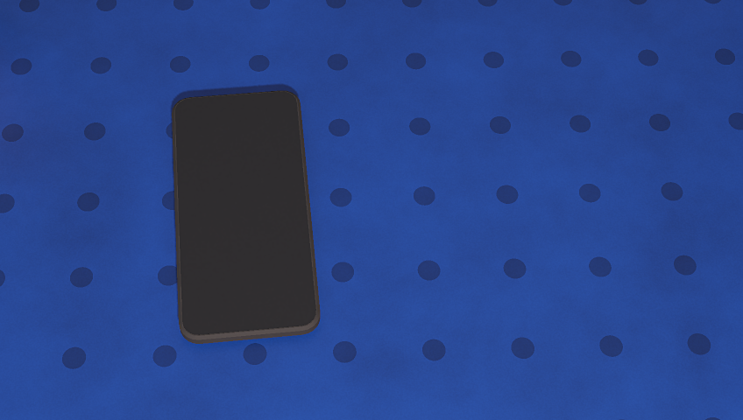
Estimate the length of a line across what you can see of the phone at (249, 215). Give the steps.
Physical span ≈ 7.0 cm
Endpoints: (175, 222), (310, 211)
Apparent span = √((310 - 175)² + (222 - 211)²) = 135 px
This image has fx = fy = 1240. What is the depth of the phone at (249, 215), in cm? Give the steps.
Distance = focal length · physical span / apparent span = 1240 · 7.0 / 135 = 64.3 cm
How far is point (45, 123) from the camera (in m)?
0.680
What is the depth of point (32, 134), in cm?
67.6
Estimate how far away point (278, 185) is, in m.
0.654
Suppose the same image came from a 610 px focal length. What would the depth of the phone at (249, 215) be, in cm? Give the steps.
Distance = focal length · physical span / apparent span = 610 · 7.0 / 135 = 31.6 cm
